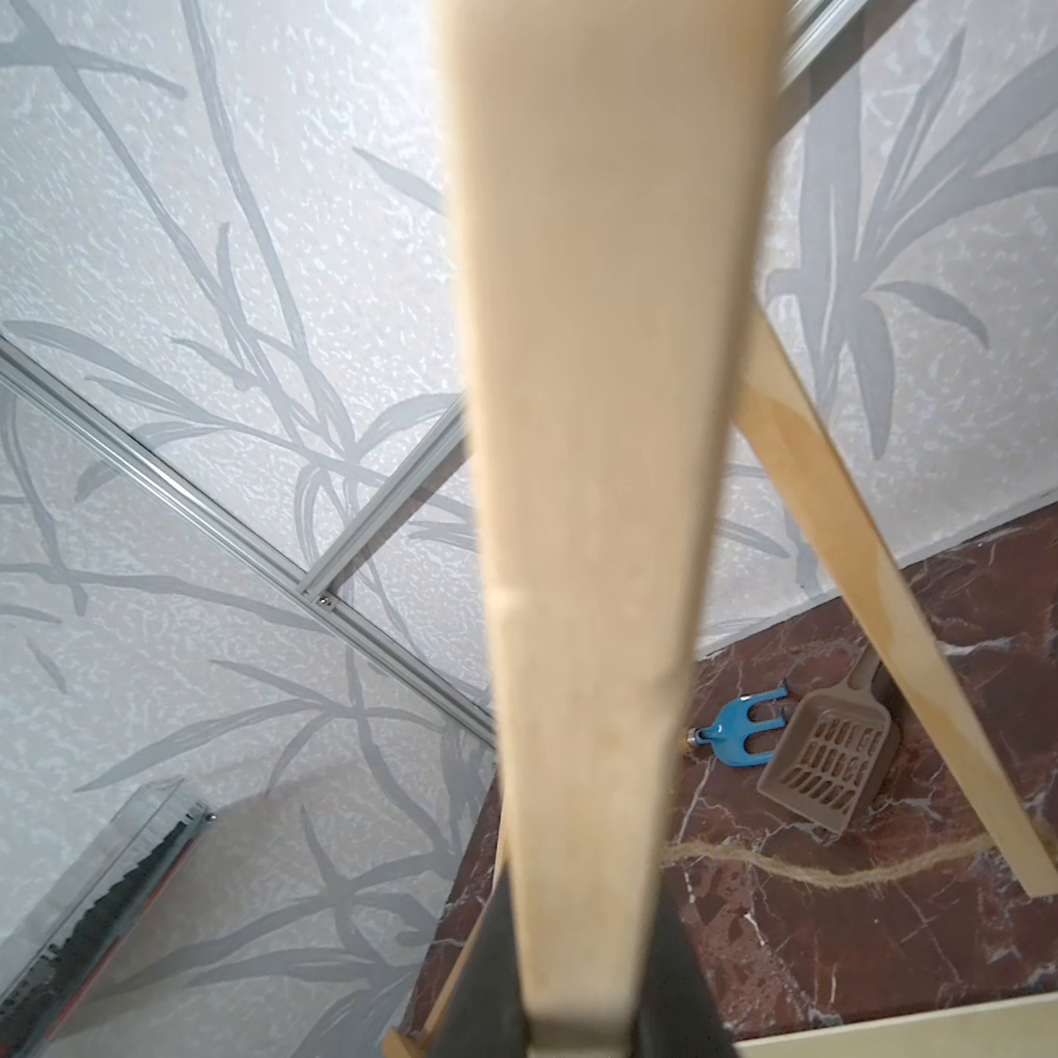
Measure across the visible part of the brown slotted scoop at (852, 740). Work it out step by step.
Real size ≈ 8.9 cm
Opposite edges: (795, 710), (892, 761)
Size in the image = sqrt((892 - 795)^2 + (761 - 710)^2) = 110 px
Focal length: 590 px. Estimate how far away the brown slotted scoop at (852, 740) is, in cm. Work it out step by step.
Depth = focal length * real size / size in the image = 590 * 8.9 / 110 = 47.7 cm
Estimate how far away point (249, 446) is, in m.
0.770
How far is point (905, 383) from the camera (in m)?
0.498
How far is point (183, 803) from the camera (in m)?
0.653
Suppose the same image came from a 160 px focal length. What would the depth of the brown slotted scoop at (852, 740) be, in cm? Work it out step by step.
Depth = focal length * real size / size in the image = 160 * 8.9 / 110 = 12.9 cm
